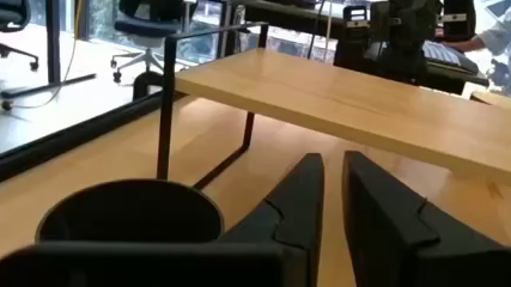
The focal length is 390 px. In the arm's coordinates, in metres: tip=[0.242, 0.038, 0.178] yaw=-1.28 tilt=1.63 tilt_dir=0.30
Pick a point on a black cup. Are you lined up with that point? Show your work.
Black cup: at (127, 214)
Spot straight below the gripper: below the picture
Gap right in the picture ≈ -0.086 m
Gap up in the picture ≈ 0.081 m
Picture right, in the arm's axes = (cos(yaw), sin(yaw)) = (cos(-1.28), sin(-1.28)) = (0.287, -0.958)
Picture up, in the arm's axes = (-sin(yaw), cos(yaw)) = (0.958, 0.287)
Move = gap right × picture right + gap up × picture up = -0.086 × (0.287, -0.958) + 0.081 × (0.958, 0.287) = (0.053, 0.106) m
Goal = tip + move = (0.242, 0.038) + (0.053, 0.106) = (0.295, 0.144) m
Length of the move = √(0.053² + 0.106²) = 0.119 m
Lined up (within 0.02 m)? 0.119 ≥ 0.02, so no
